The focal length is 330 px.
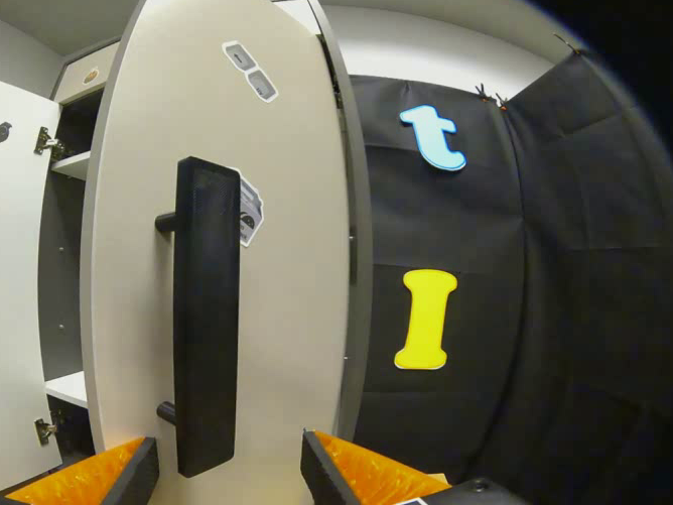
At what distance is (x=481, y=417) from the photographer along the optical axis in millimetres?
854

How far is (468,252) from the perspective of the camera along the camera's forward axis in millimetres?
921

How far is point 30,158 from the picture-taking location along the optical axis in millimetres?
329

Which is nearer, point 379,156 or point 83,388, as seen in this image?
point 83,388

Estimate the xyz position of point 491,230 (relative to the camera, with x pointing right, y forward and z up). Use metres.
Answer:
(0.495, 0.926, 0.092)

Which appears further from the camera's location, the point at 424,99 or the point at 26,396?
the point at 424,99

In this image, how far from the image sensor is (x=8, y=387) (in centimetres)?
24.8

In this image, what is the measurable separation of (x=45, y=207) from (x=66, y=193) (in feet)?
0.21

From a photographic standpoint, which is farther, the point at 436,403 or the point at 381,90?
the point at 381,90

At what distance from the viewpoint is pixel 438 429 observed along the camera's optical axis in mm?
858

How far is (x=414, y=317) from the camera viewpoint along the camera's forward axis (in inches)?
35.54

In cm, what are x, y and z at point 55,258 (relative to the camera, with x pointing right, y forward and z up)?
(-47.2, 39.7, 0.6)

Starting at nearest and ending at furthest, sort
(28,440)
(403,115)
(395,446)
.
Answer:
1. (28,440)
2. (395,446)
3. (403,115)

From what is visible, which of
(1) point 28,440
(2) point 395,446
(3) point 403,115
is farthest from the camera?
(3) point 403,115

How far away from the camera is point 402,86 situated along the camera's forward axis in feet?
3.44

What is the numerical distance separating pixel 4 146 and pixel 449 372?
1.21 meters

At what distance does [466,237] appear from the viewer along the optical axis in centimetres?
92.6

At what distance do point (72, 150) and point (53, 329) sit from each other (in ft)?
1.29

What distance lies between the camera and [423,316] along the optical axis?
2.961 feet

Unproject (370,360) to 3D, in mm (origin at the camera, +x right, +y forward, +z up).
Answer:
(114, 890, -343)

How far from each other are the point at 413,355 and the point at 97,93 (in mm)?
1049

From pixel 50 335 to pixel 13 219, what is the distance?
245 mm

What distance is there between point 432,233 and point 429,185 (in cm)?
16.4
